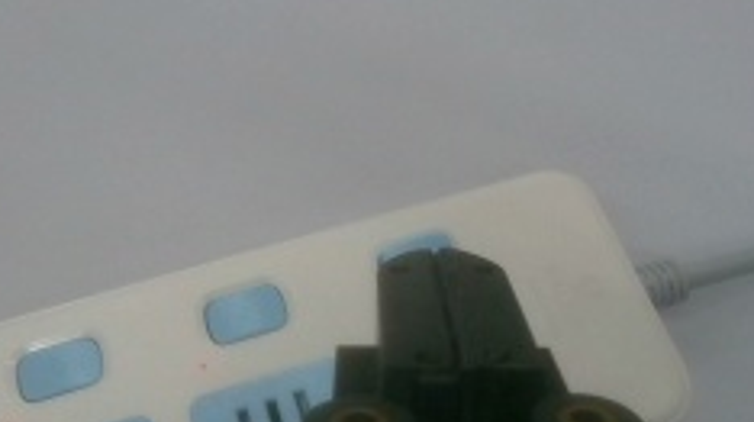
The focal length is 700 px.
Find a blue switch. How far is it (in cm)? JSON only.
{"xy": [246, 314], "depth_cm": 16.2}
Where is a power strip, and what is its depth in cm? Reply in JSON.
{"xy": [114, 404], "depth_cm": 15.1}
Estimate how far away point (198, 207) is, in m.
0.207
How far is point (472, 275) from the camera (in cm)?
11.2
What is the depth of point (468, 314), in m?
0.094
